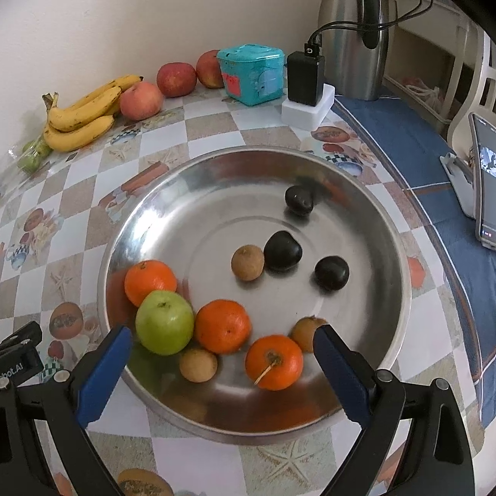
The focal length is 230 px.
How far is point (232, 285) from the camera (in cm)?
18.3
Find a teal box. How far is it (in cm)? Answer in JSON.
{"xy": [252, 69], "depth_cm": 23.3}
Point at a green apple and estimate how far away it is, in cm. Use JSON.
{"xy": [165, 317], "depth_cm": 12.9}
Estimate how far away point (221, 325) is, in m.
0.141
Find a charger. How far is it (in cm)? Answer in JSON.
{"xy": [299, 73], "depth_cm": 19.3}
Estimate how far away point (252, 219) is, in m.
0.205
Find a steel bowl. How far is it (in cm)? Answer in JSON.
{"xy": [221, 202], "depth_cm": 21.7}
